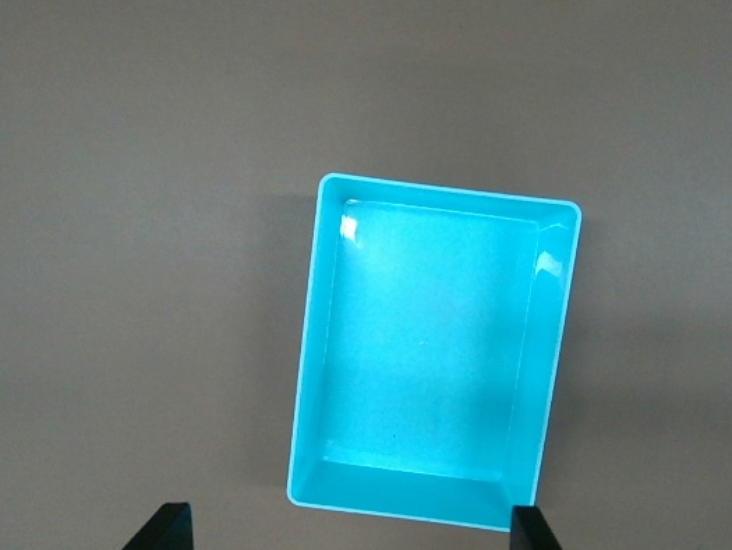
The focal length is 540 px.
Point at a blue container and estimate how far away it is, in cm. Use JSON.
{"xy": [438, 292], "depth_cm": 60.3}
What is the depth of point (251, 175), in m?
0.59
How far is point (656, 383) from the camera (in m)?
0.61
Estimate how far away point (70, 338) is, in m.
0.62
